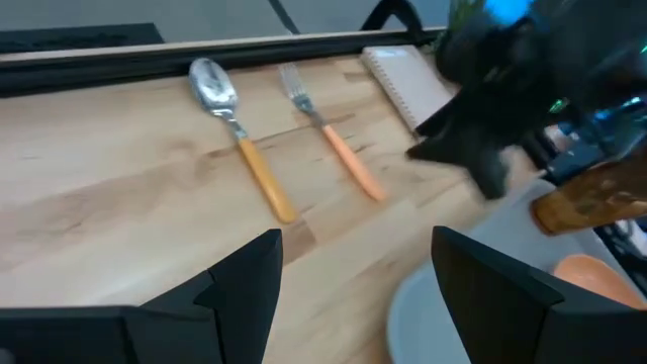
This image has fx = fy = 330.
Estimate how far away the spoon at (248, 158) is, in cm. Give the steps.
True size ≈ 19.2 cm
Edges: (198, 58), (280, 221)
Size in the image = sqrt((280 - 198)^2 + (221 - 58)^2) = 182 px
Distance = focal length * true size / size in the image = 330 * 19.2 / 182 = 34.8 cm
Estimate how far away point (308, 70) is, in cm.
44.6
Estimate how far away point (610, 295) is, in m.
0.476
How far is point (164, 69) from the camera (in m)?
0.337
